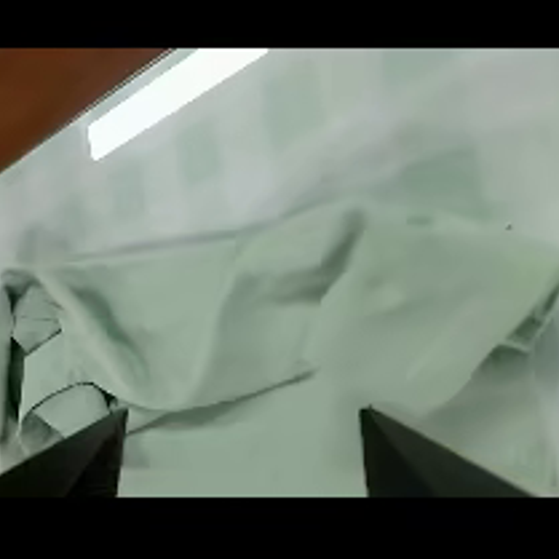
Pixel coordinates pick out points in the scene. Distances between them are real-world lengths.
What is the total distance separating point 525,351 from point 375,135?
14.1 cm

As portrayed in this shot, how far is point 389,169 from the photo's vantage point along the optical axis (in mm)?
344

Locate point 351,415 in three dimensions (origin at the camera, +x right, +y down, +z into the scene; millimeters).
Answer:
(41, 77, 347)

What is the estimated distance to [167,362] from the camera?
1.343 feet

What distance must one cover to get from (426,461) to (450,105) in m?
0.22

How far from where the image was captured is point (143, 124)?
0.47 metres

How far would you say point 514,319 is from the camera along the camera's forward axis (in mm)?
298

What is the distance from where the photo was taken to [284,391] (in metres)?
0.37

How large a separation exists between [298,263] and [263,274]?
2.4cm

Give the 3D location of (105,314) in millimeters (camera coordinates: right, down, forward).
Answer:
(-127, 25, 441)

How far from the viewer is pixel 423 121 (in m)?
0.33

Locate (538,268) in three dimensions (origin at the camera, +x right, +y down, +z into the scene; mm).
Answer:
(120, -5, 294)

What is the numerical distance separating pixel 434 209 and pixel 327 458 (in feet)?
0.50

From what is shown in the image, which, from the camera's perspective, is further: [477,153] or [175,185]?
[175,185]

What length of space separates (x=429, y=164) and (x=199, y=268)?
0.16 meters

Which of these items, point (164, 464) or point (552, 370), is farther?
point (164, 464)

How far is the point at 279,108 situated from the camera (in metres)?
0.39

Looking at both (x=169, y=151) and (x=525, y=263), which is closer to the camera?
(x=525, y=263)

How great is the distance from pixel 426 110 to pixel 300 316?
0.13m

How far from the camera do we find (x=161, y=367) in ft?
1.35

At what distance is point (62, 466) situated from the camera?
0.14 m
